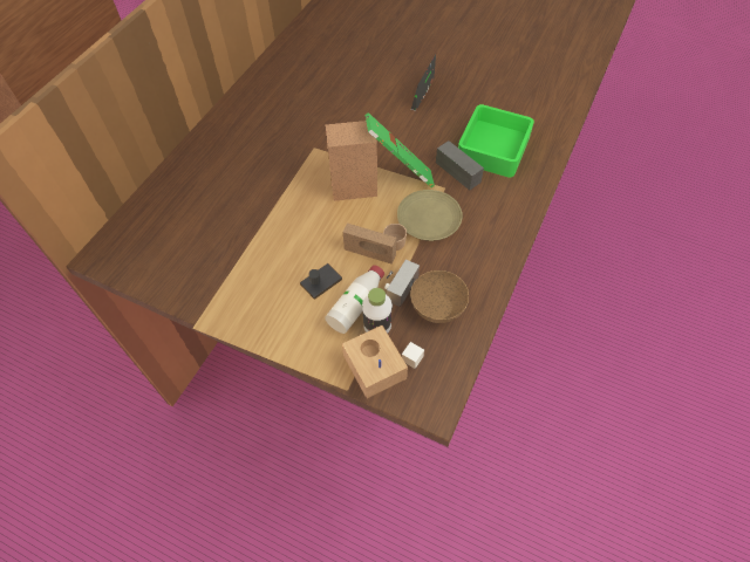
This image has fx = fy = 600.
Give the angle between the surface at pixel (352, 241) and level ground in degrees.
89

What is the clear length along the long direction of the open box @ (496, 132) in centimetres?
13.4

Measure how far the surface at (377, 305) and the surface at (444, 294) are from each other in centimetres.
17.6

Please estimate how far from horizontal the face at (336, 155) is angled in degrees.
90

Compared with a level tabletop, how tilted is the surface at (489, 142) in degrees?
0

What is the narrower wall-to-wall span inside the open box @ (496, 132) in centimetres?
12.0

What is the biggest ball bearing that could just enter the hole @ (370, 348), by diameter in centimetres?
3.4

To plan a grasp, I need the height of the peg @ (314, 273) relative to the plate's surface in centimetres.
2.3

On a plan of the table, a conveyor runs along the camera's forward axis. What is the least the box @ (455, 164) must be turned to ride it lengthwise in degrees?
39

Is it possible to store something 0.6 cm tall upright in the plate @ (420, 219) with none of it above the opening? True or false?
True.

